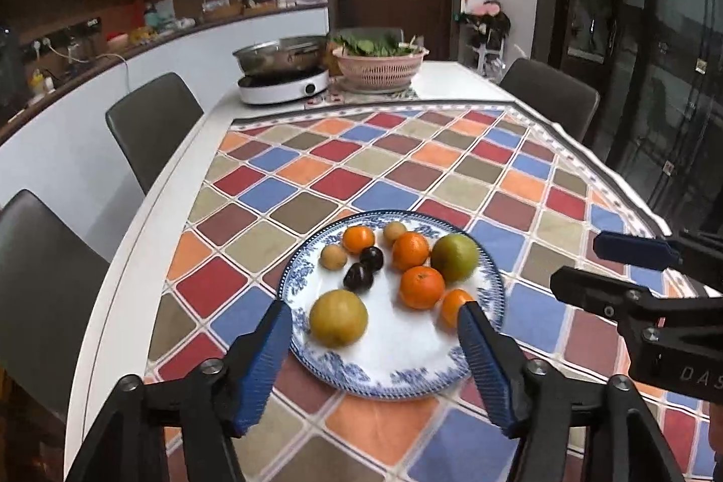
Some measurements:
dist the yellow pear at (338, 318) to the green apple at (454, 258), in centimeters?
11.9 centimeters

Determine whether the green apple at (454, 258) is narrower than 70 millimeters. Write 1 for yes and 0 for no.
1

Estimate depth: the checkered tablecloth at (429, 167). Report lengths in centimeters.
47.5 centimeters

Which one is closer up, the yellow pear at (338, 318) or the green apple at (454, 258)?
the yellow pear

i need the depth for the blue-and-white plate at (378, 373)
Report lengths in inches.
9.0 inches

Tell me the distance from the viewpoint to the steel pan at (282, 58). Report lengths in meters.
0.637 meters

